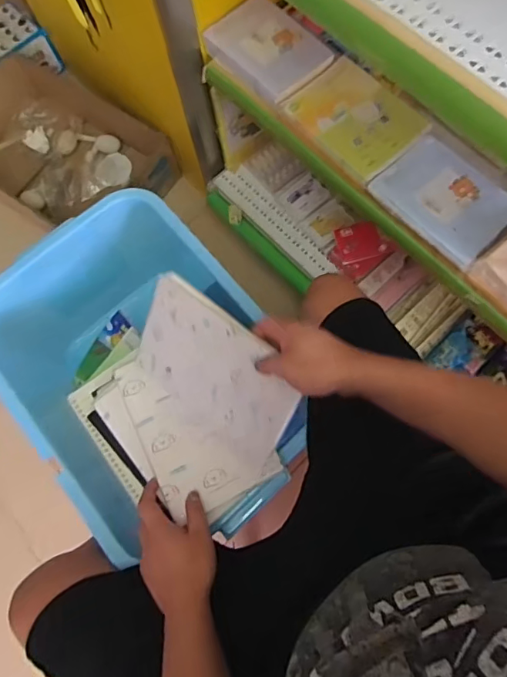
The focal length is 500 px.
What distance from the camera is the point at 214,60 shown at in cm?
78.0

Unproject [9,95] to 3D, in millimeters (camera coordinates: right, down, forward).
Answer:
(-631, -632, 1263)

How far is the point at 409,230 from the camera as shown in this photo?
2.232ft

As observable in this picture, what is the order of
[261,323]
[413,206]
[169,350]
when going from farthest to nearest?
[413,206], [169,350], [261,323]

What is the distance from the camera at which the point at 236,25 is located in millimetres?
740

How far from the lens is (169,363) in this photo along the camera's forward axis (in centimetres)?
61.3

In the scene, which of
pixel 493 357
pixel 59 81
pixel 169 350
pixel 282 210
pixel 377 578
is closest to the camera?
pixel 377 578

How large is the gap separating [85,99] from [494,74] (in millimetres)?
1103

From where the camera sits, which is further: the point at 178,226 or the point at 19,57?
the point at 19,57

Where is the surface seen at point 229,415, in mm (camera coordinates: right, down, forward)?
(-27, 86, 588)

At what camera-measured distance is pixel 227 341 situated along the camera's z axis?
549mm

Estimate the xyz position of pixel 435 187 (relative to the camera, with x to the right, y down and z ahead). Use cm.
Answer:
(26.1, -21.7, 68.7)

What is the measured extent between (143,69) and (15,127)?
0.543 meters

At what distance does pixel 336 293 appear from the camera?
25.67 inches

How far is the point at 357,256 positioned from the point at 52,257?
548mm

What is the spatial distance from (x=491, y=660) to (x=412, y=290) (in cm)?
76.6

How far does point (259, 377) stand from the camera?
21.28 inches

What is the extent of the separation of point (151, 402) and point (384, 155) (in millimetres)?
488

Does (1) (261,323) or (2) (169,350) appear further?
(2) (169,350)

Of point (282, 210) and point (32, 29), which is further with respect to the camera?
point (32, 29)

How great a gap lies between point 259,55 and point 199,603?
2.385ft

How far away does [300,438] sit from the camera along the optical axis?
0.633 metres

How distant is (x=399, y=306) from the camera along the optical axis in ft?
3.182
